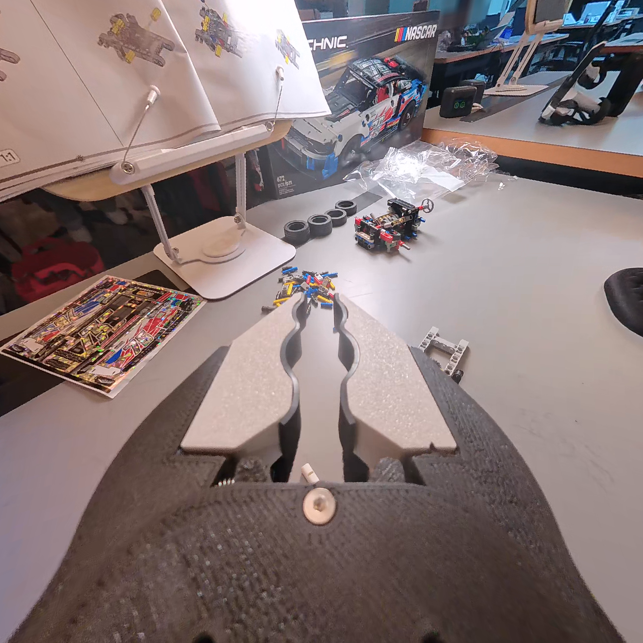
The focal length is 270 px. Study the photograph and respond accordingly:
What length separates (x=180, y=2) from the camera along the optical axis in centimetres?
28.7

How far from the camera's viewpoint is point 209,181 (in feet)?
5.896

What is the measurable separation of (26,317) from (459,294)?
592 millimetres

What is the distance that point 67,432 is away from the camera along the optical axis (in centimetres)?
25.7

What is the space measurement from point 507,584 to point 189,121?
411 millimetres

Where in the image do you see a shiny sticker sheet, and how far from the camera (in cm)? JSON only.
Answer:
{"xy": [100, 334], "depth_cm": 34.5}

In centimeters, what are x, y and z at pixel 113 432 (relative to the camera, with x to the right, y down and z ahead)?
(-19.6, 10.5, 25.4)

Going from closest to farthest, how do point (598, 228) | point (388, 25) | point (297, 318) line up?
point (297, 318), point (598, 228), point (388, 25)

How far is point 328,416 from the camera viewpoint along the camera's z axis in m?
0.252

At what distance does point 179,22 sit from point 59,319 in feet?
1.268

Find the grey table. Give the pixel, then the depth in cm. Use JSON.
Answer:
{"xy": [504, 313], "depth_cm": 32.6}

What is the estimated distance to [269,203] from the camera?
591 mm

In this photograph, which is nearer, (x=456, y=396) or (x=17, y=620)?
(x=456, y=396)

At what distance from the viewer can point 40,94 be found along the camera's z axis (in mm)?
234

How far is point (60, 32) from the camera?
23.6 centimetres

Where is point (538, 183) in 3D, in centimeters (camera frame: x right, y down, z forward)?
(45.6, -29.0, 56.7)

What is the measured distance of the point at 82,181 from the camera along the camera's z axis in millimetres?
263

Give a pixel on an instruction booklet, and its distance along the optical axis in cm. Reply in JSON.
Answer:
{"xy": [139, 69], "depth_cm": 27.2}

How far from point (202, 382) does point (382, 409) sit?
5.3 cm

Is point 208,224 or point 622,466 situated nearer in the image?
point 622,466

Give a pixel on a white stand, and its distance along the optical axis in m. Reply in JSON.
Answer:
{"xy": [226, 257], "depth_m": 0.434}

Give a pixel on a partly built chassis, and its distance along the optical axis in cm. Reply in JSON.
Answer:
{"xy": [389, 226], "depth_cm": 42.3}
